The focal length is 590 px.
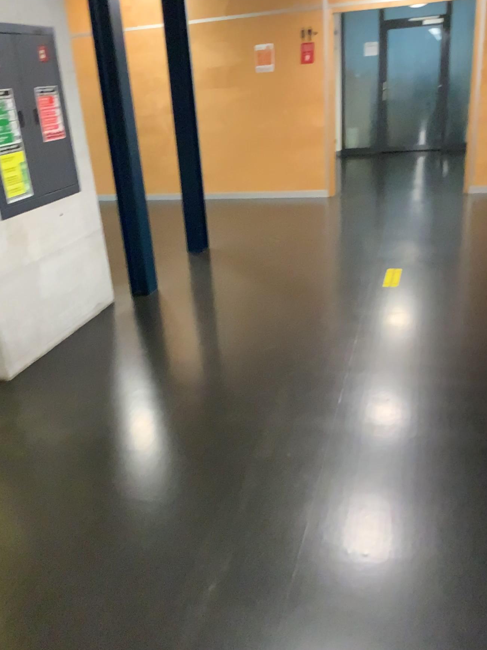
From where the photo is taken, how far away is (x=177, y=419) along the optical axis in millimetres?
2752

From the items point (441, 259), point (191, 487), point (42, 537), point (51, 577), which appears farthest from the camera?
point (441, 259)

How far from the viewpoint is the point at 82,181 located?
12.7 feet

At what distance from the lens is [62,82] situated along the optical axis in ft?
11.8

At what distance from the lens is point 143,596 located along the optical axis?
1.82m

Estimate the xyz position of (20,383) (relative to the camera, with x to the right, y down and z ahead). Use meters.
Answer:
(-1.22, 0.32, 3.21)

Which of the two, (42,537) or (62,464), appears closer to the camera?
(42,537)

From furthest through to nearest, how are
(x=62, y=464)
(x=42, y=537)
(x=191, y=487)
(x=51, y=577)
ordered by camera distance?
(x=62, y=464), (x=191, y=487), (x=42, y=537), (x=51, y=577)

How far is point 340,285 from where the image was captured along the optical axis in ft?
13.9

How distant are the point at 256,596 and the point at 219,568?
0.16 m

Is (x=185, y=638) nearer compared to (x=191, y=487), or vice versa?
(x=185, y=638)

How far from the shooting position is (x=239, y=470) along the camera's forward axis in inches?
93.2

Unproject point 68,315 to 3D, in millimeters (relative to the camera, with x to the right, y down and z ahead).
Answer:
(-1132, -58, 3799)

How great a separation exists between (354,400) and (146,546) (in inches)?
48.3

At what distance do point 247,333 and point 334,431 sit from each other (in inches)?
45.5

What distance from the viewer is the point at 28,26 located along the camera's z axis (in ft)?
10.6

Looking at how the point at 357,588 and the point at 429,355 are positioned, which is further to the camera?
the point at 429,355

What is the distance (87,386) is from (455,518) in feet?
6.30

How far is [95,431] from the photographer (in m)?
2.71

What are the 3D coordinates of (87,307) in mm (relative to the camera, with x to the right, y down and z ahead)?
(-1061, -119, 4010)

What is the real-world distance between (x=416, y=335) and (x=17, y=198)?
2.36 m

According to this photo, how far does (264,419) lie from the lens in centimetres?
270

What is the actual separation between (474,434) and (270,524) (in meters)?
0.99
